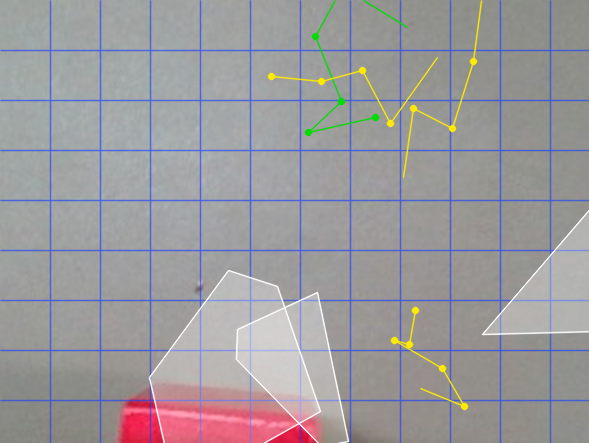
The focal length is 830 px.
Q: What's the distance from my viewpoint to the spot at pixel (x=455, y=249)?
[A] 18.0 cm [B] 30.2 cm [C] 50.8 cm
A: B
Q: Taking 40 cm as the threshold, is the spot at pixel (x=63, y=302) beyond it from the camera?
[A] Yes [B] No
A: B
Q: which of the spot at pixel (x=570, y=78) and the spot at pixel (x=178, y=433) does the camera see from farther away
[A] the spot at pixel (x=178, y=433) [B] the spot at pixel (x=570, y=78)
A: B
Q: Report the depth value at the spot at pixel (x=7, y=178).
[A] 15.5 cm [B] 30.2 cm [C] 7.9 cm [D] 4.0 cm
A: B
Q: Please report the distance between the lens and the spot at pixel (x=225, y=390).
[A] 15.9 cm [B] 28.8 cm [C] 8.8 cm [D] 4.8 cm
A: B
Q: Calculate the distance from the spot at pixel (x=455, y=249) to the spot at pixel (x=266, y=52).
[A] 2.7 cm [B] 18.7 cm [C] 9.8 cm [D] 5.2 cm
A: C
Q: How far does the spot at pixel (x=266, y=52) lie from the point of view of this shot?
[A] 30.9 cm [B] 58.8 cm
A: A
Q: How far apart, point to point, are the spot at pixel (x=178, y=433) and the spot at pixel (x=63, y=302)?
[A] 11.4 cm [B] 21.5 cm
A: A
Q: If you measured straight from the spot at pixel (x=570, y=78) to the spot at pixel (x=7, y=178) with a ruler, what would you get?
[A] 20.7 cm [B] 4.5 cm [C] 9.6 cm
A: A
